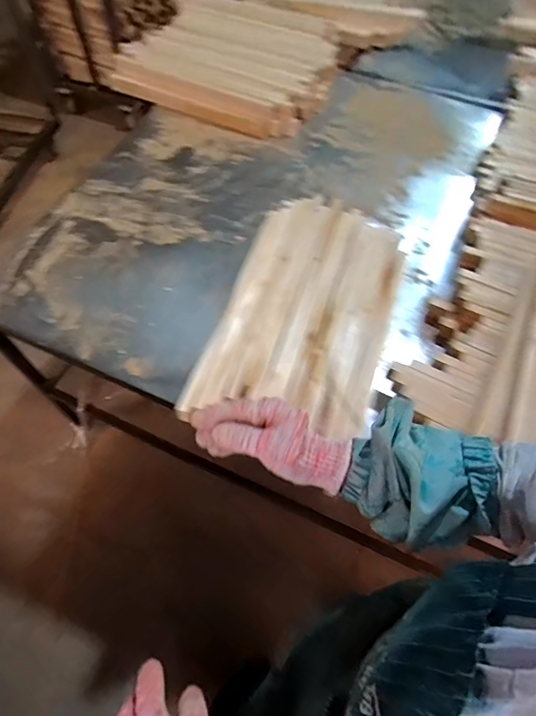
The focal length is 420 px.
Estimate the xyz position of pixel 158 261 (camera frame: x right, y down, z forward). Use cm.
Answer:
(-23.2, -20.6, 89.8)

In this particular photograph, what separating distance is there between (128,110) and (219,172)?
1413mm

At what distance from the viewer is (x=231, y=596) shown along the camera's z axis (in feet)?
3.691

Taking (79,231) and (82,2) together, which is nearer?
(79,231)

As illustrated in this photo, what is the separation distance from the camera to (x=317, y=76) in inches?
44.84

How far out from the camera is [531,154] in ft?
3.065

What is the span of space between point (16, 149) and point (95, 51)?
59.5cm

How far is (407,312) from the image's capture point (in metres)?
0.835

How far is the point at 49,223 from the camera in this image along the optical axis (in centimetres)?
94.3

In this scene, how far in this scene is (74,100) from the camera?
7.031 ft

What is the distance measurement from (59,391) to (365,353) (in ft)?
2.769

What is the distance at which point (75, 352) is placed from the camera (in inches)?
30.66

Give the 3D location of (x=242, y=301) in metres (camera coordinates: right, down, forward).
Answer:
(-0.045, -0.100, 0.743)

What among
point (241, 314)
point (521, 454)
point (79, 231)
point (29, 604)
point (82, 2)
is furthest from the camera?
point (82, 2)

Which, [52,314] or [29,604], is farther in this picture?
[29,604]

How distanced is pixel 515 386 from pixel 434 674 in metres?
0.521

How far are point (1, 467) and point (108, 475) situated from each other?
0.314 meters

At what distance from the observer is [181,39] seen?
120.8cm

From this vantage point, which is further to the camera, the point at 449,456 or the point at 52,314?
the point at 52,314

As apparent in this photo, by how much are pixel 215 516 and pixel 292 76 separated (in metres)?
1.188

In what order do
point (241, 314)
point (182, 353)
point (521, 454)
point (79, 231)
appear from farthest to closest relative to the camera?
1. point (79, 231)
2. point (182, 353)
3. point (241, 314)
4. point (521, 454)

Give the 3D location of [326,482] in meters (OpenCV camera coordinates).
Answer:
(0.057, 0.121, 0.412)

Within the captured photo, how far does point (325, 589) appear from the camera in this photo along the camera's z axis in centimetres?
101.9
